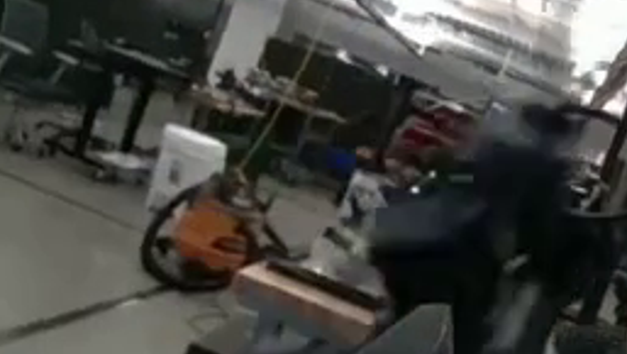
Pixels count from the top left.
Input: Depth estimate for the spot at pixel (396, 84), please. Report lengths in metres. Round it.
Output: About 5.76 m.
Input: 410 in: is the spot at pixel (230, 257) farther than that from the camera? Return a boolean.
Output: False
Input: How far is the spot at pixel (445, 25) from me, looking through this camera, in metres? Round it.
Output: Somewhere near 5.72 m.
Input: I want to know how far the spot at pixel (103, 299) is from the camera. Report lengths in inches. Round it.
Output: The spot at pixel (103, 299) sits about 160 in away.
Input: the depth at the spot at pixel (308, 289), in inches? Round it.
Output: I'd estimate 75 in.
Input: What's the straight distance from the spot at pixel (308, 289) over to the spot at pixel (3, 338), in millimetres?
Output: I get 1884 mm.
